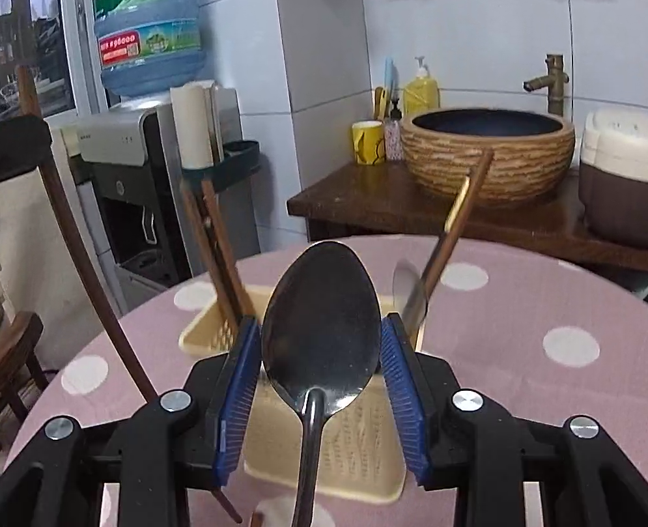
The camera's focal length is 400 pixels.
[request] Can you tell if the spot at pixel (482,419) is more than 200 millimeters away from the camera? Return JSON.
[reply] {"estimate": false}
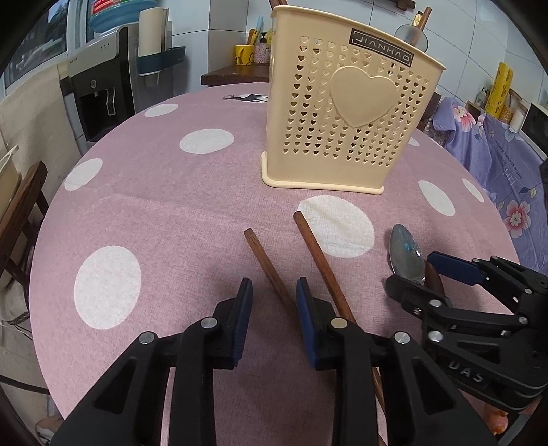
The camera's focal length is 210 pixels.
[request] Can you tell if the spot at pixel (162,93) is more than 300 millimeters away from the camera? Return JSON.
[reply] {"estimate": true}
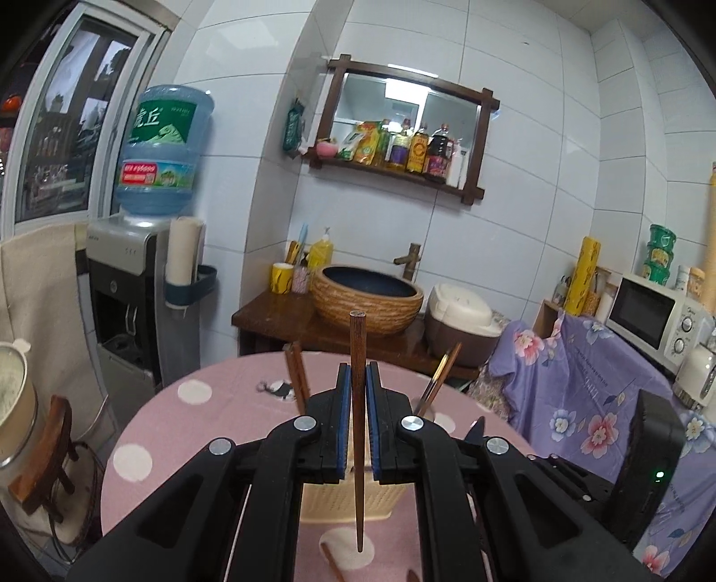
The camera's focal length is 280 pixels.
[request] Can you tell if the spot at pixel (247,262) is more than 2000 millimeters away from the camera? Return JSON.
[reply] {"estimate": false}
